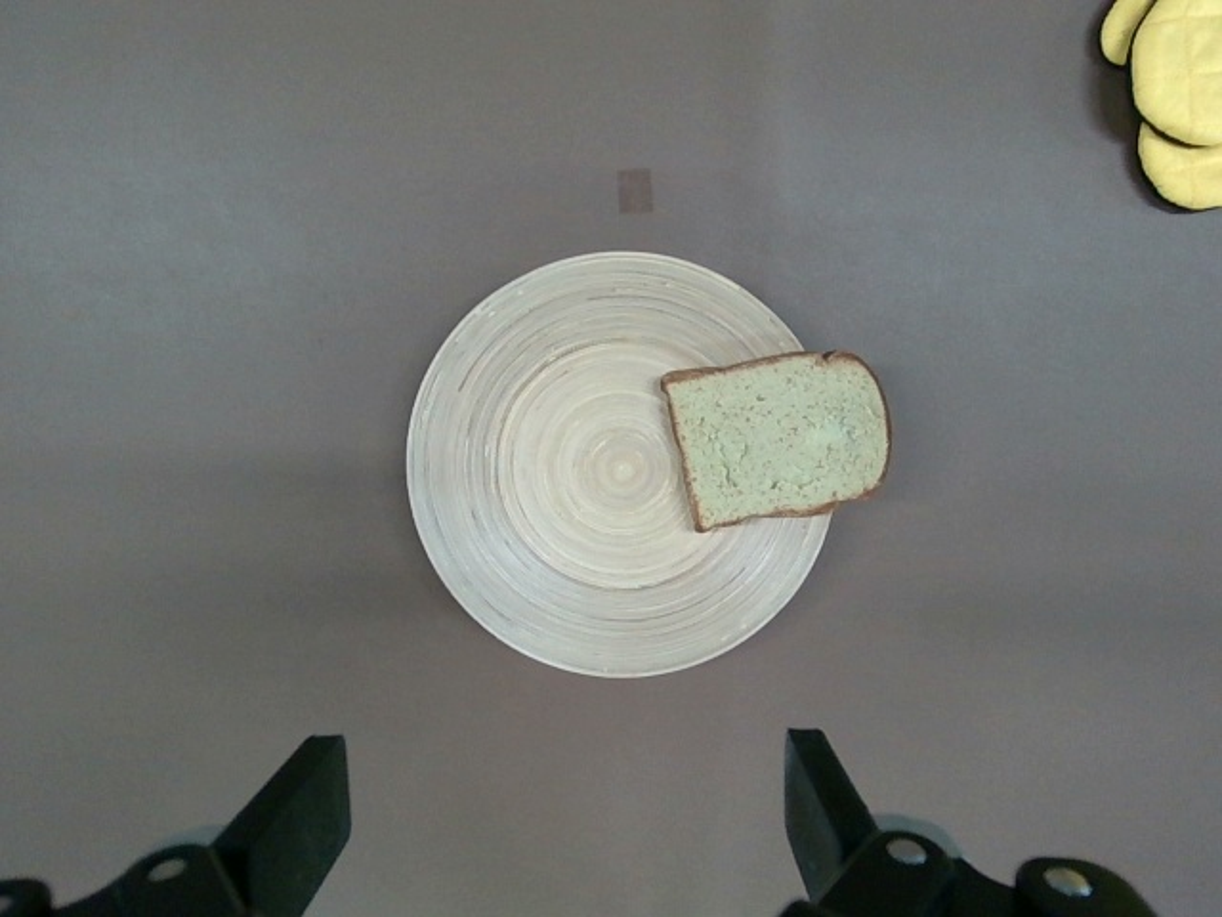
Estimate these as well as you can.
Determine whether the bread is narrower than 3 inches. (Y/N)
N
How far is the yellow quilted oven mitt from where the picture was taken?
approx. 18.8 inches
distance camera the bread
approx. 19.6 inches
Estimate the camera's range to the round light-wood plate.
approx. 21.5 inches
